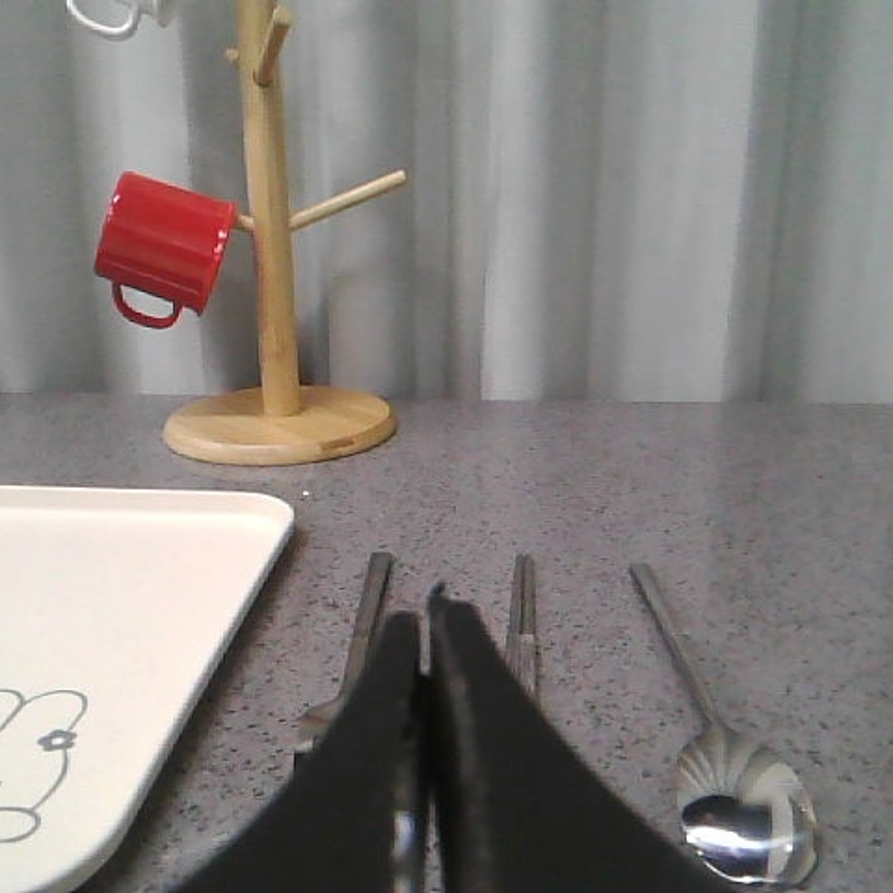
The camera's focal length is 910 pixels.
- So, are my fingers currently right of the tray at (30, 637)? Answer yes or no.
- yes
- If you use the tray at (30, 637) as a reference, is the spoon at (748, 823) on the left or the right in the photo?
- right
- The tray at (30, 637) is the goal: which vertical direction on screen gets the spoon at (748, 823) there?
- up
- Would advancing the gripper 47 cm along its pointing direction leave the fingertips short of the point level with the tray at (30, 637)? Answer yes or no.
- no
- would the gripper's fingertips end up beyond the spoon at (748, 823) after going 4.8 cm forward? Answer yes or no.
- no
